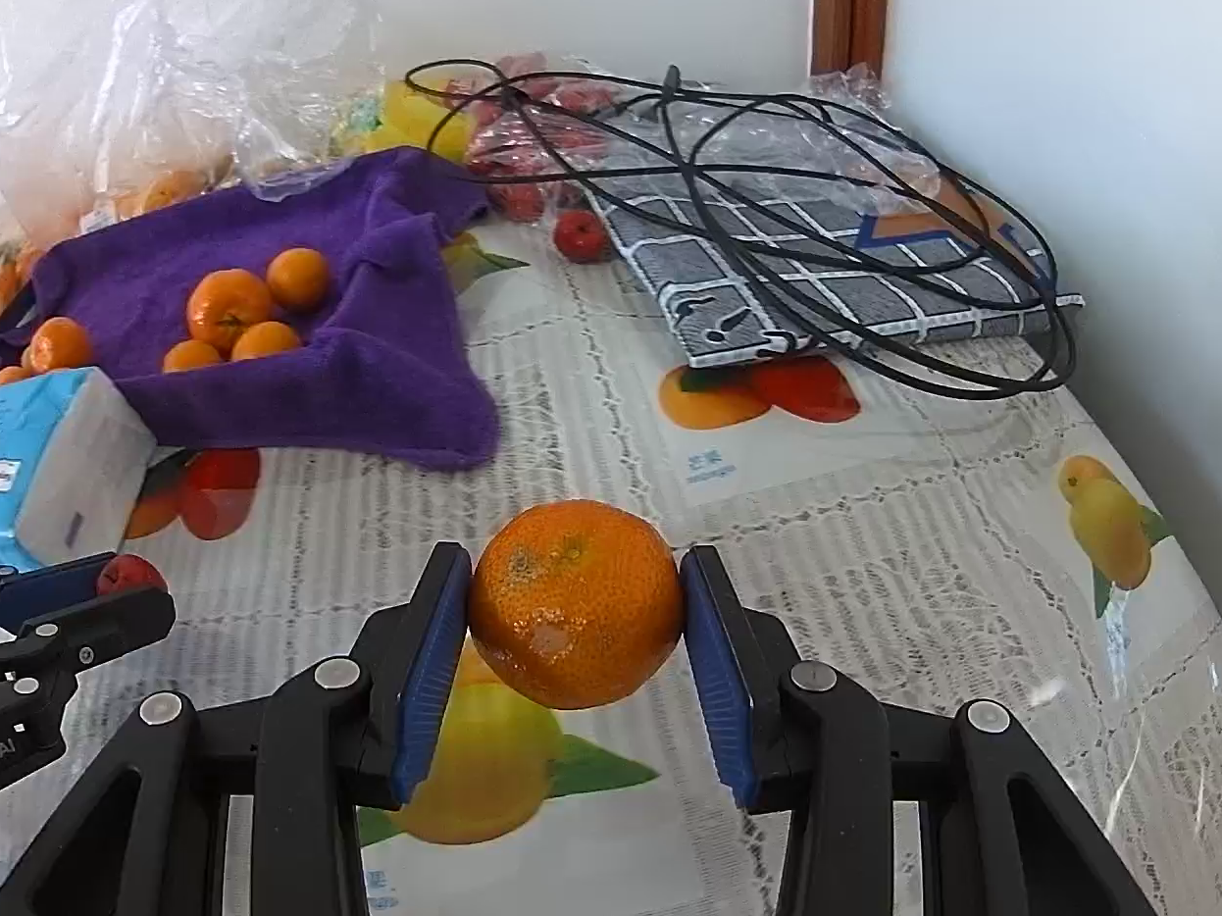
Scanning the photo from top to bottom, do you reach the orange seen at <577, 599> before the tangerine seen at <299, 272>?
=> No.
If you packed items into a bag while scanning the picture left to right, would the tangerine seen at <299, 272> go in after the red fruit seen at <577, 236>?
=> No.
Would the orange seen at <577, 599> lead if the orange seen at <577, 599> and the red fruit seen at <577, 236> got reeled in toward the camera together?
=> Yes.
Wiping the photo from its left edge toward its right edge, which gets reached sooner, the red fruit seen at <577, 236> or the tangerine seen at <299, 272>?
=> The tangerine.
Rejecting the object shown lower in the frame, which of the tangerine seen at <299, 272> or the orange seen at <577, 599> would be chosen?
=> The tangerine.
